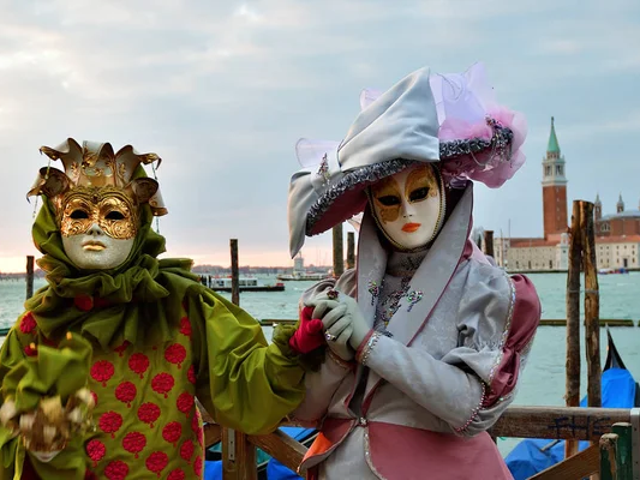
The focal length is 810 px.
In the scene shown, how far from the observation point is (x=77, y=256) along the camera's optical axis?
2.26 m

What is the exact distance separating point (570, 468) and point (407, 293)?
43.5 inches

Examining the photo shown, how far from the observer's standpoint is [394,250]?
2.37 m

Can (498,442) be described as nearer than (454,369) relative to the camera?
No

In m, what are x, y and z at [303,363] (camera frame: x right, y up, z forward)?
(-0.05, -0.33, 2.20)

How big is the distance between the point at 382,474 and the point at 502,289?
0.58 meters

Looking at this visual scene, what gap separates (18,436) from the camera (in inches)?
88.2

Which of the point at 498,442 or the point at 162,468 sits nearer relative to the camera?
the point at 162,468

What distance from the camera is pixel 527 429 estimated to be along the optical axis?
2.96m

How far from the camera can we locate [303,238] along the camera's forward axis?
238 centimetres

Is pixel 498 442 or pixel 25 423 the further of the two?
pixel 498 442

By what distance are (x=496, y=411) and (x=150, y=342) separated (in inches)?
39.4

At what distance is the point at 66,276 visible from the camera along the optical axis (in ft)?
7.47

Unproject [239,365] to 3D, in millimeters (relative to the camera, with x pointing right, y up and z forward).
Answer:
(-230, -359, 2327)

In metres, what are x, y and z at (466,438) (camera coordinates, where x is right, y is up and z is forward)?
(0.39, -0.53, 2.17)

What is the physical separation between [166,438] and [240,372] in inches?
11.5

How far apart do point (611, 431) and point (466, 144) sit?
1124mm

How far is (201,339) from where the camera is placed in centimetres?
243

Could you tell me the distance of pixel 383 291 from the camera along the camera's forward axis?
2336mm

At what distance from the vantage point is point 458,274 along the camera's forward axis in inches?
88.6

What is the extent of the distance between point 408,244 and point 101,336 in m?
0.90
